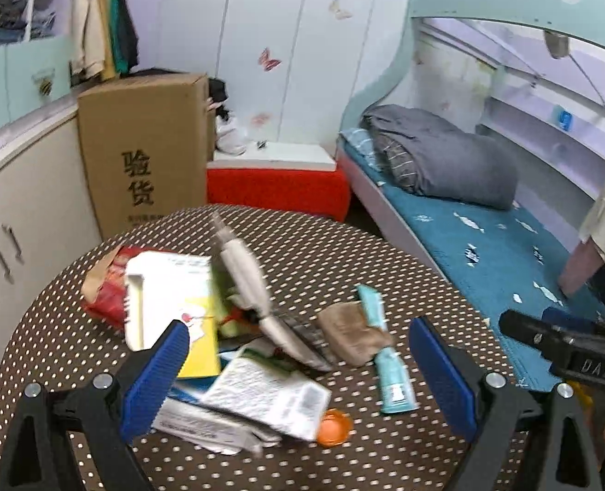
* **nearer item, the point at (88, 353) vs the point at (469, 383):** the point at (469, 383)
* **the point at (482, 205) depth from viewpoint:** 1361 millimeters
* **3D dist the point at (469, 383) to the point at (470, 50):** 2209 millimeters
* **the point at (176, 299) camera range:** 189 millimeters
